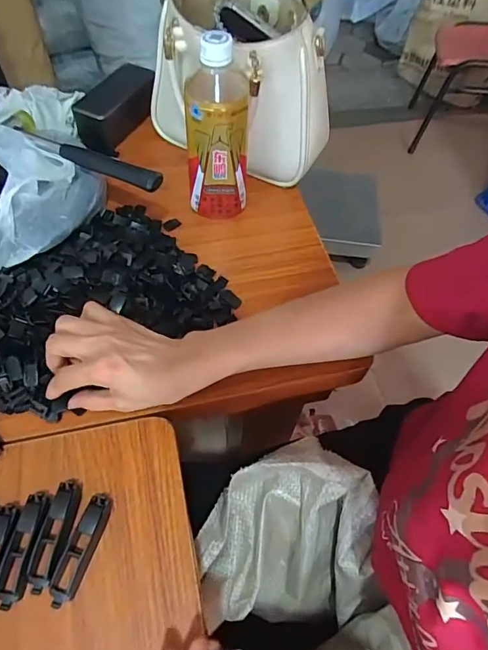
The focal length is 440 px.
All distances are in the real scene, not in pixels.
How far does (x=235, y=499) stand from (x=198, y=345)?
0.200 meters

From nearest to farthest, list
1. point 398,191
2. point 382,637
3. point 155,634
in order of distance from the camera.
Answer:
point 155,634
point 382,637
point 398,191

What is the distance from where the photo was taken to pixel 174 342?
1.215 ft

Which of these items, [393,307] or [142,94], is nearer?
[393,307]

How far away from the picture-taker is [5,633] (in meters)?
0.294

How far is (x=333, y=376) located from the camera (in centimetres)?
42.2

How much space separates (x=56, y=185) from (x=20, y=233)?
6.8 cm

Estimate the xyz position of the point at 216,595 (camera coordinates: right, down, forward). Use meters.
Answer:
(-0.028, 0.268, 0.426)

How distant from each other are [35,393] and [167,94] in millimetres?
385

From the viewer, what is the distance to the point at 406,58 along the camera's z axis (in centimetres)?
173.0

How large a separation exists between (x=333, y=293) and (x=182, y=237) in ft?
0.680

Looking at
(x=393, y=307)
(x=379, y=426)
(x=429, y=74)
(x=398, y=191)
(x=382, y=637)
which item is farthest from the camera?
(x=429, y=74)

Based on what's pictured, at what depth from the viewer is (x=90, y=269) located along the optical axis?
426 mm

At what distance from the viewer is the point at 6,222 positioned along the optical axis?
38.7cm

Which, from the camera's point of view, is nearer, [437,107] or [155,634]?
[155,634]

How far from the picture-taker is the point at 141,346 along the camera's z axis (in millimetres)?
352

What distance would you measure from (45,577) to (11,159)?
0.386 metres

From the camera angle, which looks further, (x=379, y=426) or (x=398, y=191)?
(x=398, y=191)

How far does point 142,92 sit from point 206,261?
11.21 inches

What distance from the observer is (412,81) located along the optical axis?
5.592ft

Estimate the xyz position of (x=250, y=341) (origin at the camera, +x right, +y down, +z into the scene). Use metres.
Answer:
(0.005, 0.014, 0.367)

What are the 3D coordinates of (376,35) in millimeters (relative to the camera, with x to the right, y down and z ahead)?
(534, -1172, 1799)

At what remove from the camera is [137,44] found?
134.9cm
